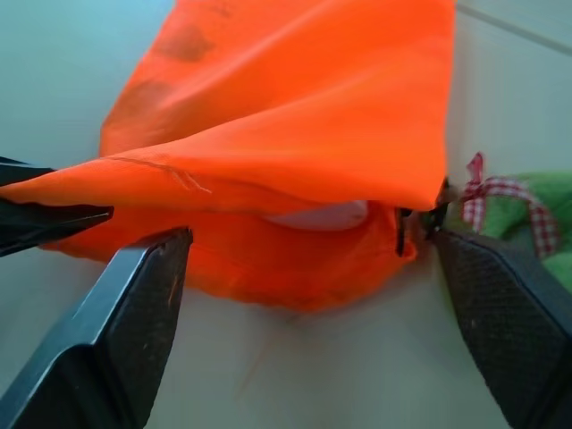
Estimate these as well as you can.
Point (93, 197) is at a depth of 9.4cm.
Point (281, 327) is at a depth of 11.9cm.
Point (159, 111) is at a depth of 14.7cm.
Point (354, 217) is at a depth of 11.9cm.
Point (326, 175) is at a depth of 9.4cm.
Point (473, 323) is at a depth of 8.0cm.
